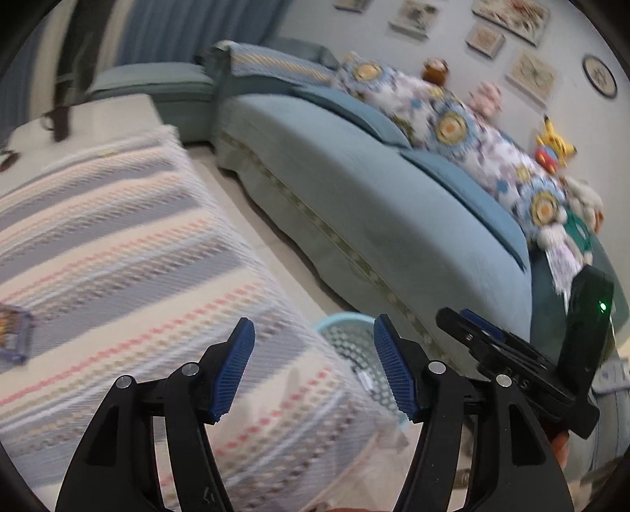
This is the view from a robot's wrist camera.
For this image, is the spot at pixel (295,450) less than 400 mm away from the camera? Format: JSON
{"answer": true}
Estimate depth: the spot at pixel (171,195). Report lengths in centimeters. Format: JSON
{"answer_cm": 32}
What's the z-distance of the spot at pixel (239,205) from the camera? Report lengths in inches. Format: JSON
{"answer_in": 39}
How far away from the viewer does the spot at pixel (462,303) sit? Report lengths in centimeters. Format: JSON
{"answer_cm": 53}
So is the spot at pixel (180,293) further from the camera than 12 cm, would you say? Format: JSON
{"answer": true}
